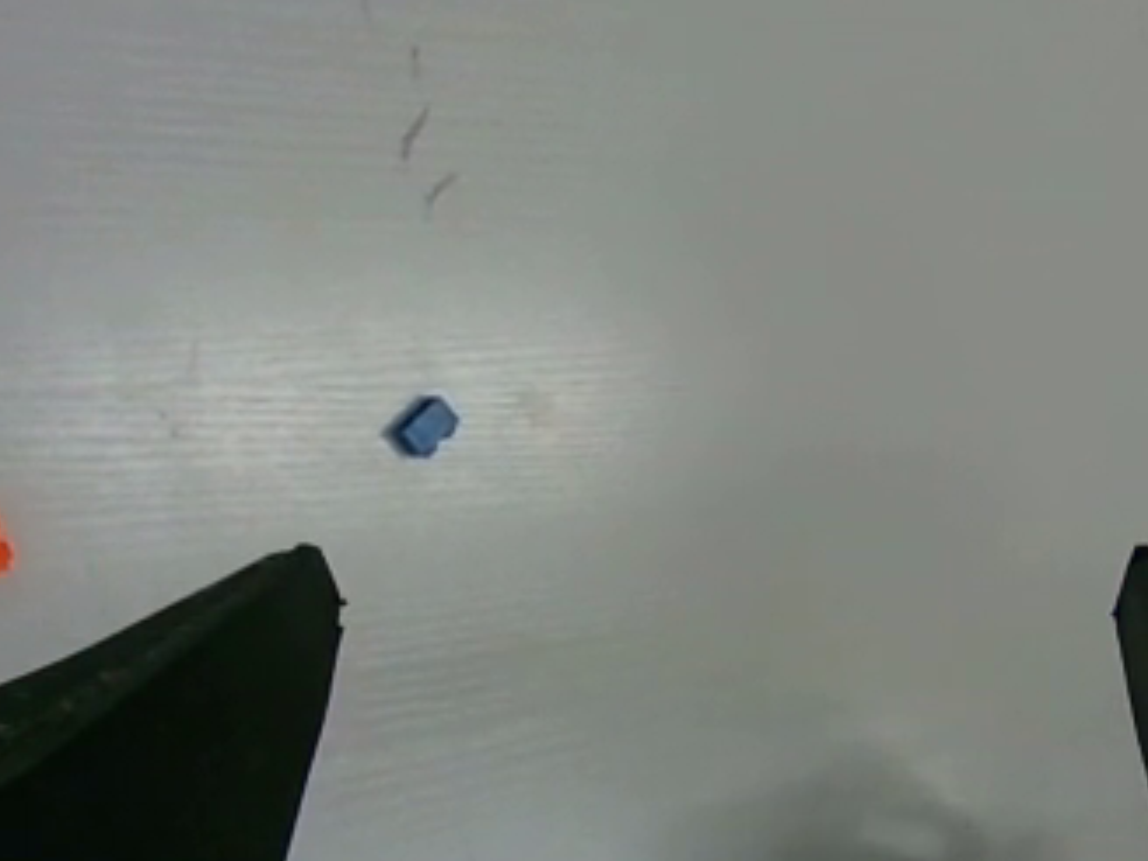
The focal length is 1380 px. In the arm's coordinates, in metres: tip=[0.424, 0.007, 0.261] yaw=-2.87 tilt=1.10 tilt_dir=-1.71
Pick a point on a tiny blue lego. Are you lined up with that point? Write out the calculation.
Tiny blue lego: at (432, 418)
Spot straight below the gripper: (131, 555)
Gap right in the image ≈ 0.079 m
Gap up in the image ≈ 0.038 m
Image right, in the arm's axes = (cos(yaw), sin(yaw)) = (cos(-2.87), sin(-2.87)) = (-0.963, -0.268)
Image up, in the arm's axes = (-sin(yaw), cos(yaw)) = (0.268, -0.963)
Move = gap right * image right + gap up * image up = 0.079 * (-0.963, -0.268) + 0.038 * (0.268, -0.963) = (-0.066, -0.058) m
Goal = tip + move = (0.424, 0.007) + (-0.066, -0.058) = (0.358, -0.051) m
Length of the move = sqrt((-0.066)^2 + (-0.058)^2) = 0.088 m
Lined up (within 0.02 m)? 0.088 >= 0.02, so no
